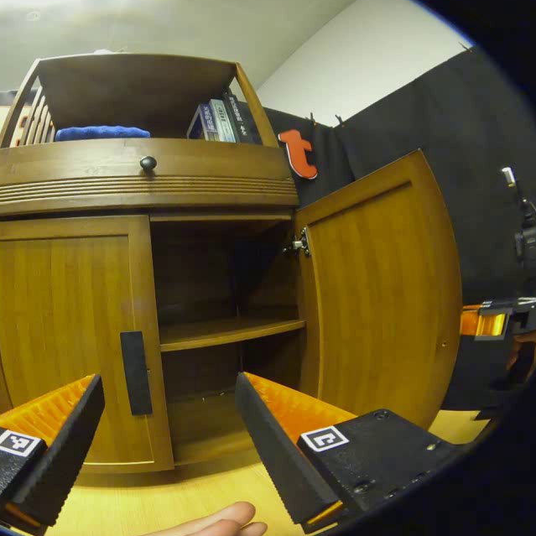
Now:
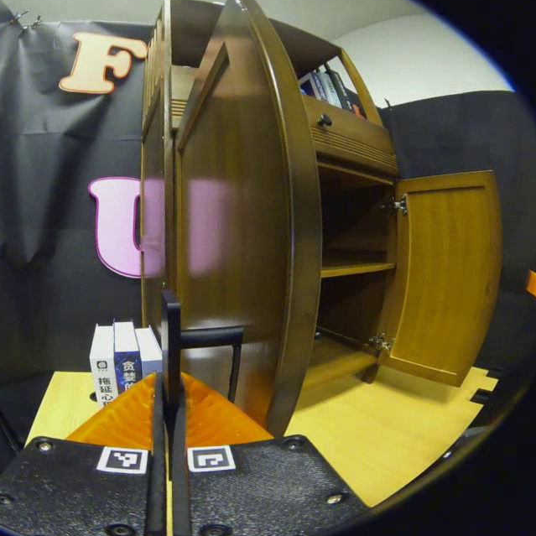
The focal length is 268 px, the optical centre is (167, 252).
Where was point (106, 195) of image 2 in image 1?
hidden
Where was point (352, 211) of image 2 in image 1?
[261, 259]
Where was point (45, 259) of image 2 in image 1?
out of view
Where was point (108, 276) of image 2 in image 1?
hidden
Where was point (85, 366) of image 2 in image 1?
hidden
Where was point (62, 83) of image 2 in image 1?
out of view
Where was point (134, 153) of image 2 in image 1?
hidden
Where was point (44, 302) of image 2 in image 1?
out of view
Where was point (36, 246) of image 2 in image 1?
out of view
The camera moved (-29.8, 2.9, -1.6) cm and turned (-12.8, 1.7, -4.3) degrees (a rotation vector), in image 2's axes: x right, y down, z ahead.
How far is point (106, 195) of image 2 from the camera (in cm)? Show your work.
Same point in image 1: hidden, so can't triangulate
Estimated depth ≈ 66.0 cm
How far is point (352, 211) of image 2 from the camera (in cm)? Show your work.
Same point in image 1: (261, 259)
Lens distortion: too large to triangulate
Estimated depth ≈ 58.5 cm
